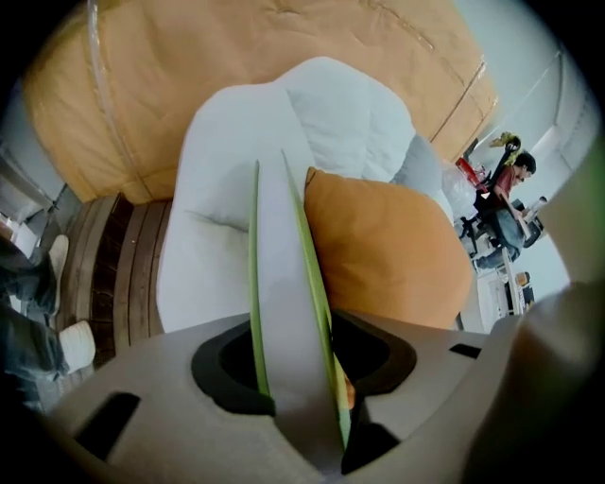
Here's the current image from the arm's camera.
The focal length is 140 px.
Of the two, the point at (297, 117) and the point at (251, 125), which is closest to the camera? That would be the point at (251, 125).
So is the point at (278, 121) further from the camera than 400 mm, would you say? no
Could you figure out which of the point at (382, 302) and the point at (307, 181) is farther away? Probably the point at (307, 181).
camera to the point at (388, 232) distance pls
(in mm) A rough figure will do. The depth is 198 mm.
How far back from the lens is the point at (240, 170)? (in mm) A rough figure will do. I'd estimate 147 mm.
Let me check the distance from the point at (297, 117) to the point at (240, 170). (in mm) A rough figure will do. It's about 161 mm.
